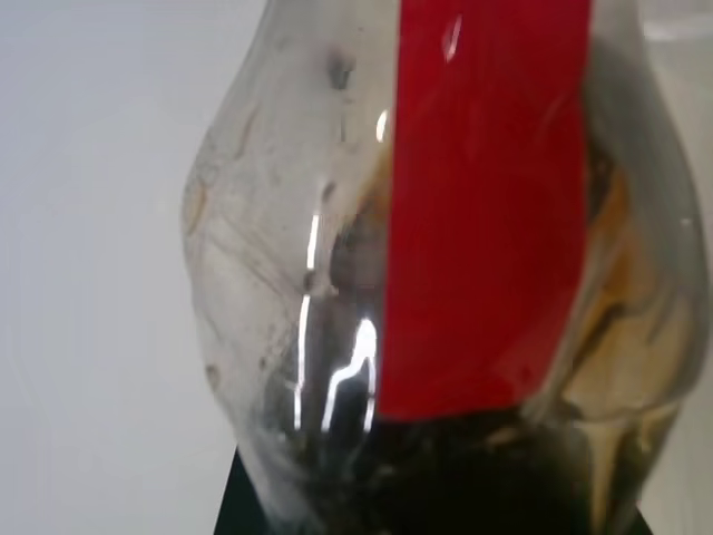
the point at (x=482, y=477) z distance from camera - 6.2 centimeters
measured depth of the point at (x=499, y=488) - 6.1 centimeters
